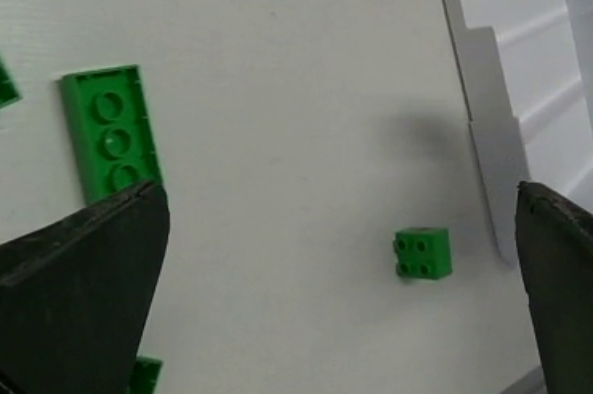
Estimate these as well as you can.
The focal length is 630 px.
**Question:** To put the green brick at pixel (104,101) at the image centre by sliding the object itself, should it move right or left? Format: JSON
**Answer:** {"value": "right"}

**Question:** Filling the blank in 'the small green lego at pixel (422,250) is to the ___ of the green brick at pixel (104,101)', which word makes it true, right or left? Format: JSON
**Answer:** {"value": "right"}

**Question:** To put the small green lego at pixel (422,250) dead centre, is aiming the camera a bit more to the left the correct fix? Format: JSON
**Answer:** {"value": "no"}

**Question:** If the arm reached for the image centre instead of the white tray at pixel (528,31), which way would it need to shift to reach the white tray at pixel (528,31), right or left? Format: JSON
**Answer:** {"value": "right"}

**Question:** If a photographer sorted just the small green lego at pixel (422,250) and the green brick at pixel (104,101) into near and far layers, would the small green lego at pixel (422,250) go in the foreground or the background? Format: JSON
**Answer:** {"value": "the background"}

